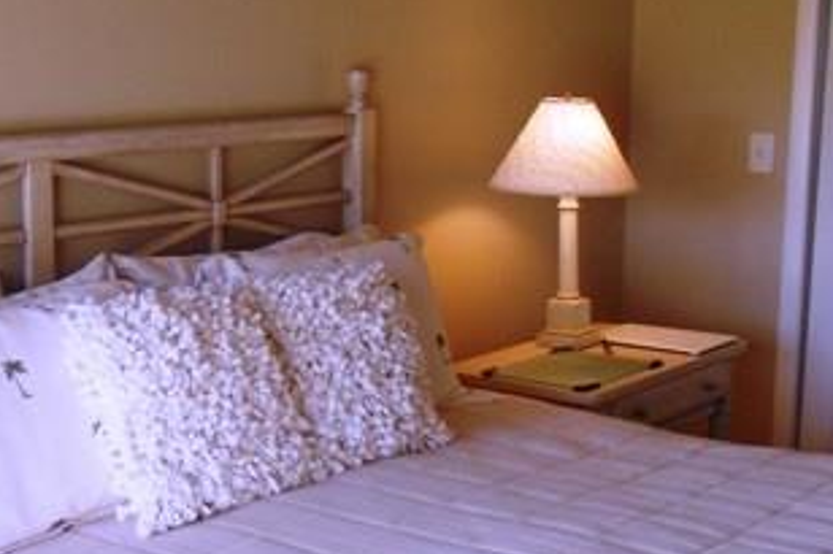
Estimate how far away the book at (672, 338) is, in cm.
405.0
